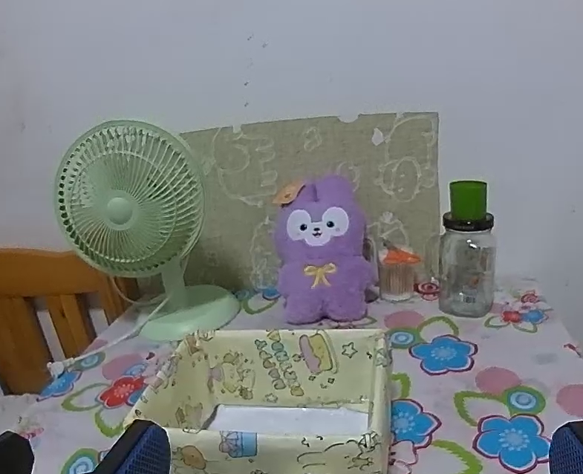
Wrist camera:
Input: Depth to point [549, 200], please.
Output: 0.664 m or so.
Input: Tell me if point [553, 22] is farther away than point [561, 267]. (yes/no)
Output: No
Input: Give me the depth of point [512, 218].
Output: Close to 0.686 m.
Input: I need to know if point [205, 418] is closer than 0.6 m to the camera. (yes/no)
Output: Yes
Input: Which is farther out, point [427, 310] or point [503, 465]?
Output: Point [427, 310] is deeper.
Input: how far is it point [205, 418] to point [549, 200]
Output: roughly 0.614 m
